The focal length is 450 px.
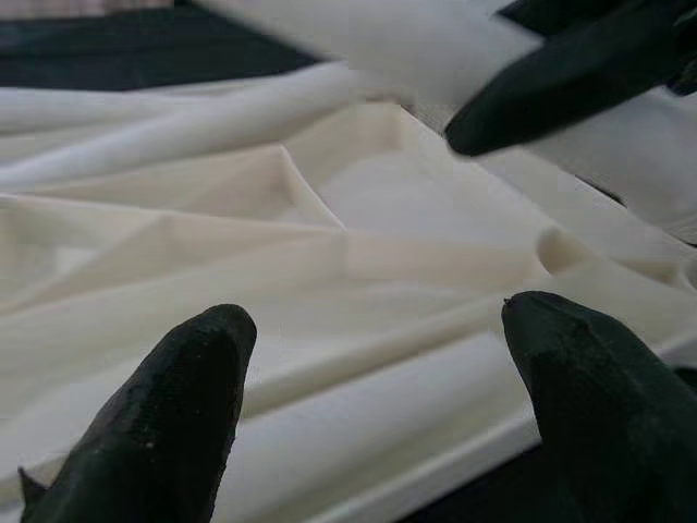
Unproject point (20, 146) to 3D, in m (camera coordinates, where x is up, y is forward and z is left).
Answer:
(0.075, 0.282, 0.213)

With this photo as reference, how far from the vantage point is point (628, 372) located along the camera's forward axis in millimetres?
64

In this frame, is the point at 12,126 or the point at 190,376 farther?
the point at 12,126

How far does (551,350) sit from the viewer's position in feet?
0.25

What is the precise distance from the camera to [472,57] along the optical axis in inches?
4.60

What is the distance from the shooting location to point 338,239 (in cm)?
23.9

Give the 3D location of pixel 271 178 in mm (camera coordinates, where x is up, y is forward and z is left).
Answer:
(60, 315, 57)

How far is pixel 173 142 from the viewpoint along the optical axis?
0.988 feet

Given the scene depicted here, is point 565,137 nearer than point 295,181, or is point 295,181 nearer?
point 565,137

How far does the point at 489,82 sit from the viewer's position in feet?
0.38

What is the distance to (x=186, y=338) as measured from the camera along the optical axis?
0.254ft

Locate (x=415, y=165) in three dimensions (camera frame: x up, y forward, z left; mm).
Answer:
(85, 385, -55)

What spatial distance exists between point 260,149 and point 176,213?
3.64 inches

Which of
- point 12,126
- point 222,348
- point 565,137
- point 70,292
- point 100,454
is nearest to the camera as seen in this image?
point 100,454

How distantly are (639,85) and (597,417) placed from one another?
0.270 feet

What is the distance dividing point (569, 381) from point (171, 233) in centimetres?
21.5

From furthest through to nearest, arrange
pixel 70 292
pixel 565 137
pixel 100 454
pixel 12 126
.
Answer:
pixel 12 126 → pixel 70 292 → pixel 565 137 → pixel 100 454

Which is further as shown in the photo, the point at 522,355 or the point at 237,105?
the point at 237,105

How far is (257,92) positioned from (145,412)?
30.6 centimetres

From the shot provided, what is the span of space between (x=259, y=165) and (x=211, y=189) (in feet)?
0.12

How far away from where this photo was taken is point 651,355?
0.218 ft

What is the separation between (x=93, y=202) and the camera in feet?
0.84

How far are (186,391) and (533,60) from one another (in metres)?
0.11
